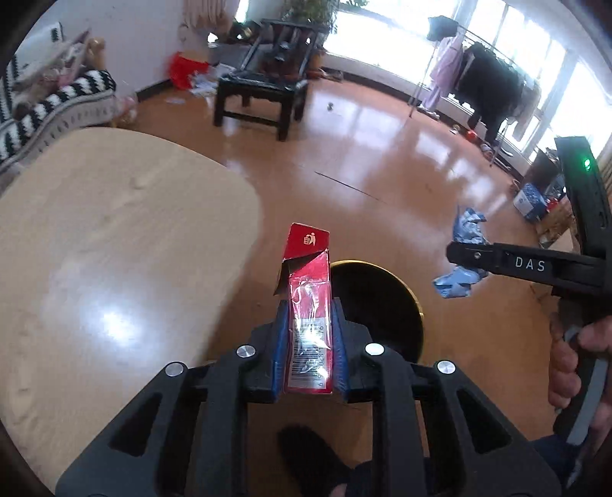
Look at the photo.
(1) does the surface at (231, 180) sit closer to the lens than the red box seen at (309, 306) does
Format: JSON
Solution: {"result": false}
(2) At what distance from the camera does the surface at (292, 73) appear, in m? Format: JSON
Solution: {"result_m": 1.127}
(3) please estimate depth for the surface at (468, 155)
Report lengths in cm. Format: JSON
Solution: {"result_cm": 190.8}
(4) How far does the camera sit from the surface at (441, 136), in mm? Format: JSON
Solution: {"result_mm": 1962}
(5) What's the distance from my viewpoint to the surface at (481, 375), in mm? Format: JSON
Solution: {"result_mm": 598}
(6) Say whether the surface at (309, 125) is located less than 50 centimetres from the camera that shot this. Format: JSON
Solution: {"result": false}
